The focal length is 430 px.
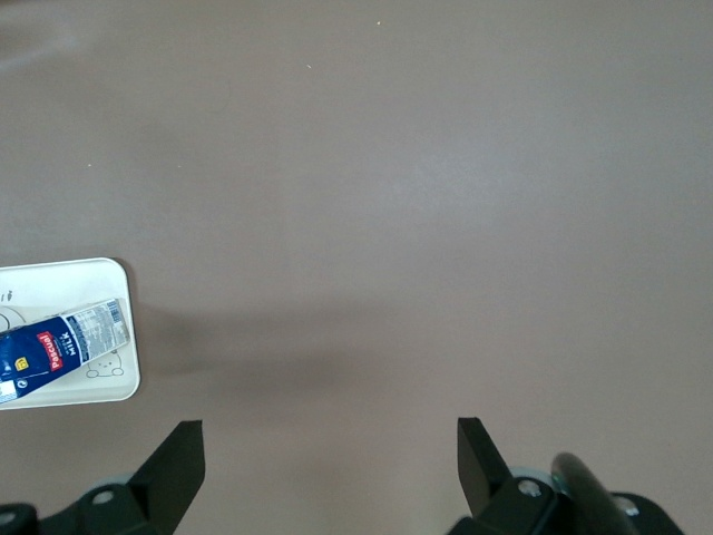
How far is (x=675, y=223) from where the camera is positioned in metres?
0.602

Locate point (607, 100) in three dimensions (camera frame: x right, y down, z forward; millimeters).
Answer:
(345, -234, 594)

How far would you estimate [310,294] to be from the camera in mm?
639

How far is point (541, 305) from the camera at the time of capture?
24.49 inches

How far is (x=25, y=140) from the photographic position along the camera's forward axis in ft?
2.111

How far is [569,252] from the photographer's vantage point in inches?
24.16

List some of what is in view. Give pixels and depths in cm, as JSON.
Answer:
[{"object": "milk", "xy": [61, 346], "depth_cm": 51.8}]

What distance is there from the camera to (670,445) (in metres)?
0.629

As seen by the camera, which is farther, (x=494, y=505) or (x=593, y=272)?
(x=593, y=272)

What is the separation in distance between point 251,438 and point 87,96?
570mm

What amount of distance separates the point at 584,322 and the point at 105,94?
77.8 cm

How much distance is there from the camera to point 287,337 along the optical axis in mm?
646

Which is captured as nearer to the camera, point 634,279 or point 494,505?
point 494,505

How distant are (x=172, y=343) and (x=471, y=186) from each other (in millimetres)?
505

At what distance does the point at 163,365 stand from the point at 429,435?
0.420 meters

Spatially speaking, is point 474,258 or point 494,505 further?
point 474,258

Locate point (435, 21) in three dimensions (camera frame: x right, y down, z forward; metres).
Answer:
(0.106, -0.346, 0.598)

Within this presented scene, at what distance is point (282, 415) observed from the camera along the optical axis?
0.657 metres
